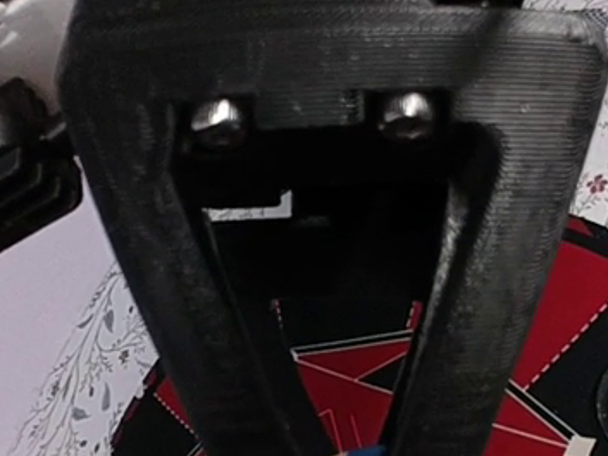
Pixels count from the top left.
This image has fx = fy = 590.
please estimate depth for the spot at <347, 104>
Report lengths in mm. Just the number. 62
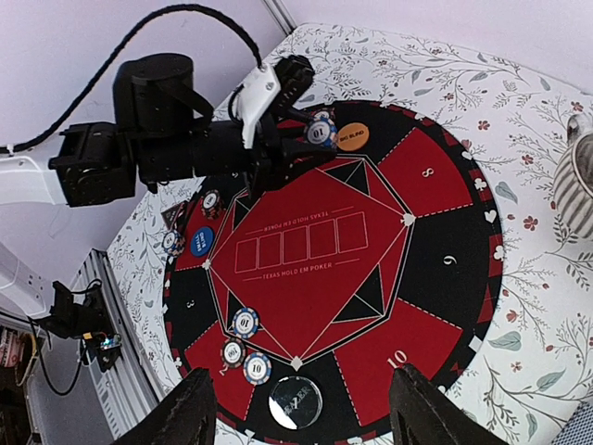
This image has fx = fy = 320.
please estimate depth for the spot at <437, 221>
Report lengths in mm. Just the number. 321
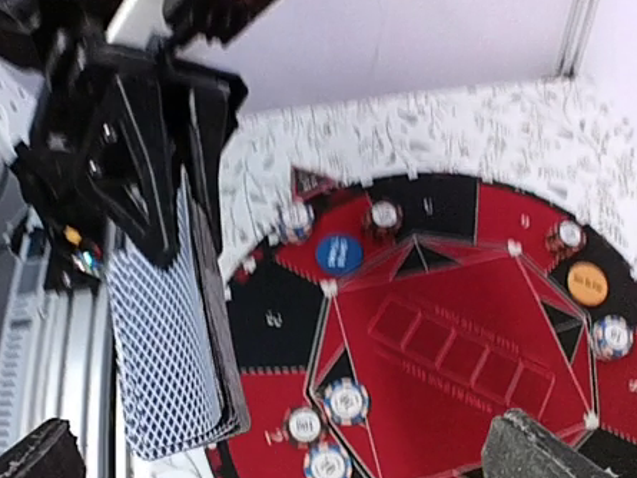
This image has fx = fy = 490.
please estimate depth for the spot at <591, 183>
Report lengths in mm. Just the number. 566
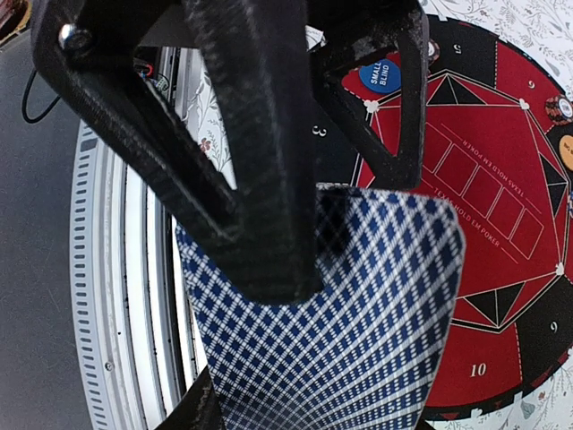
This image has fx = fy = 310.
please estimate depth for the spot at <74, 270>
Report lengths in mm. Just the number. 295
